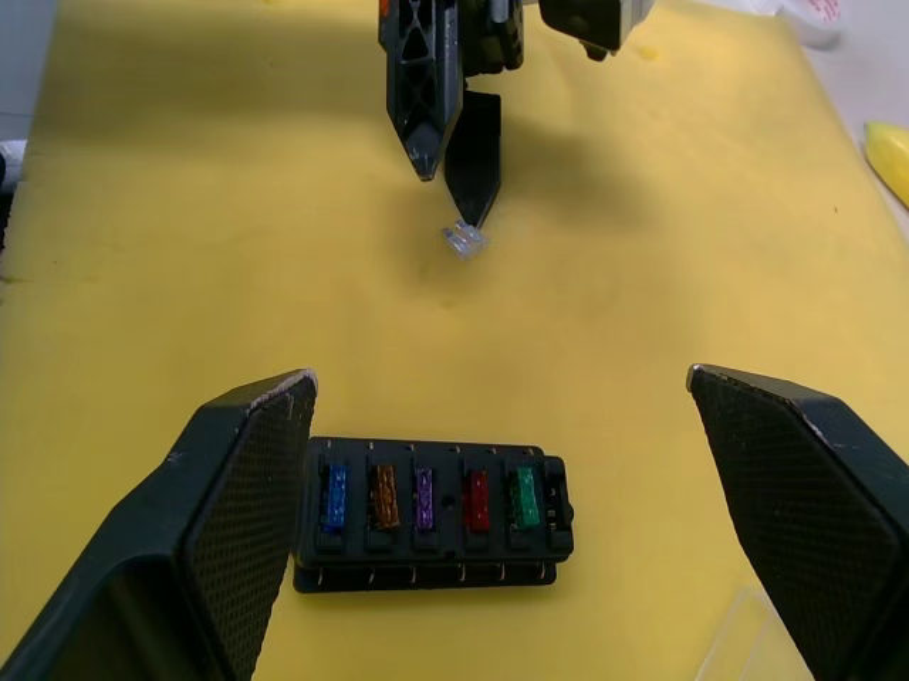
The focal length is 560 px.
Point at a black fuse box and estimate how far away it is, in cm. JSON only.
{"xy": [405, 514], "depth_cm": 17.8}
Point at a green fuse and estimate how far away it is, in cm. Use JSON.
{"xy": [521, 483], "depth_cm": 19.0}
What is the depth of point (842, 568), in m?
0.064
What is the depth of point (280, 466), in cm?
8.4
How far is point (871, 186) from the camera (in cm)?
39.8
